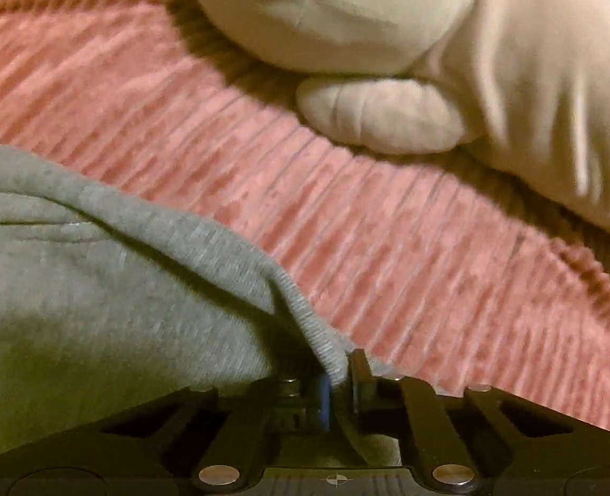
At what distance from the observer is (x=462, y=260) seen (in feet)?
0.642

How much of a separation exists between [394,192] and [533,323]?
0.107 meters

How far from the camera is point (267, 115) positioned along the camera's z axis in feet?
0.664

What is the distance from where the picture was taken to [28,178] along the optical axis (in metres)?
0.125

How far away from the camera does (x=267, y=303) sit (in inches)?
5.11

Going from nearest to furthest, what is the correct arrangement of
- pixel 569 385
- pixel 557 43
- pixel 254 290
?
pixel 254 290 → pixel 557 43 → pixel 569 385

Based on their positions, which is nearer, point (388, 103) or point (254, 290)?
point (254, 290)

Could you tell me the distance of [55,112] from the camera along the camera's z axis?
174 mm

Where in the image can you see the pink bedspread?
[386,232]

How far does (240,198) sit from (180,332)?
2.92 inches

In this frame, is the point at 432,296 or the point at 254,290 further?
the point at 432,296

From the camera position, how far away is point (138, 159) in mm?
176

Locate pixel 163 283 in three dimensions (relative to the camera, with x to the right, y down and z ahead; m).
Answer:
(-0.049, 0.012, 0.132)

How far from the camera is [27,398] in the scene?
0.106 meters

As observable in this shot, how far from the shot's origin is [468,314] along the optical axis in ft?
0.606

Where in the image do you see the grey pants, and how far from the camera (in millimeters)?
[42,285], 119 millimeters

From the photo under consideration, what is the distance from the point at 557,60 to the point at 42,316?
26.0 centimetres

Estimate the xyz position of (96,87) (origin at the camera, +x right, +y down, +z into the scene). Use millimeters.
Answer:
(-115, -88, 183)

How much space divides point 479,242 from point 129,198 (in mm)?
173
